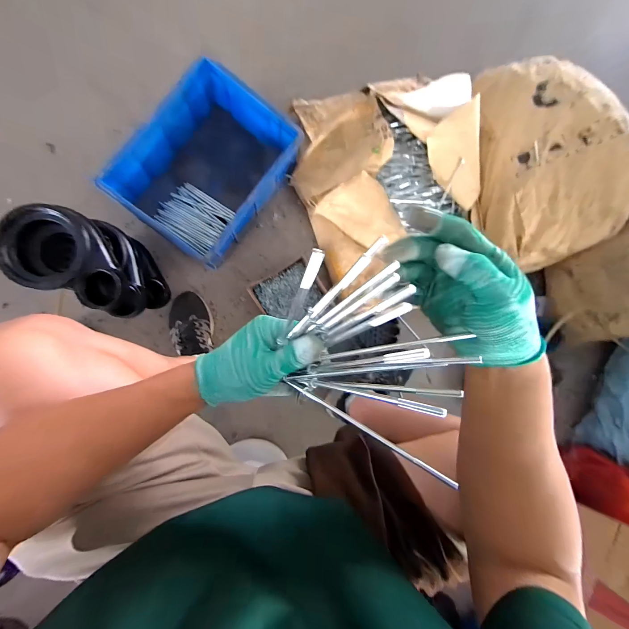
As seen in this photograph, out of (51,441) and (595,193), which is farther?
(595,193)

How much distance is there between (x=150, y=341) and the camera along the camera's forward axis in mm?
752

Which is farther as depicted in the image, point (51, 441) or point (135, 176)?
point (135, 176)

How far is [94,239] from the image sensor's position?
499mm

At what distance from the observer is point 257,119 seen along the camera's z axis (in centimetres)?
72.3

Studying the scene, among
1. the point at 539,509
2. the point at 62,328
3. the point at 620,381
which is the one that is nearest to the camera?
the point at 539,509

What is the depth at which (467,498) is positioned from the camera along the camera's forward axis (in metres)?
0.315

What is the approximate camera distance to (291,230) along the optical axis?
816 mm

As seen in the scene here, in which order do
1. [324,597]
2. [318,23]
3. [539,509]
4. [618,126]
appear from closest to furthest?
[324,597]
[539,509]
[618,126]
[318,23]

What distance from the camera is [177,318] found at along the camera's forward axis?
72.5 cm

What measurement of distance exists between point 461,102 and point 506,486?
2.567ft

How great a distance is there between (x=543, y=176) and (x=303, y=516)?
0.905 m

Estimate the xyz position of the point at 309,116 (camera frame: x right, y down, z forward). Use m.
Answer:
(-0.014, -0.536, 0.757)

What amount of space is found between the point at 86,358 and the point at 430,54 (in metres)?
1.368

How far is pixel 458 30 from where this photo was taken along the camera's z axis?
3.100 ft

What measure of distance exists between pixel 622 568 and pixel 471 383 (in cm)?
90.3

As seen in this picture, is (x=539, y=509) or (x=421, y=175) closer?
(x=539, y=509)

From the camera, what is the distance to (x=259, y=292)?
76.5cm

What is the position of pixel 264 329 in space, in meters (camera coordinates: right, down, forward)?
(-0.049, 0.014, 0.274)

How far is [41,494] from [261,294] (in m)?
0.571

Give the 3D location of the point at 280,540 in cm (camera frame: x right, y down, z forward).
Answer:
(-3.6, 23.5, 29.1)

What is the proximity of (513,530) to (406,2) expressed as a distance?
4.791ft

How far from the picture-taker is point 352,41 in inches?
41.36
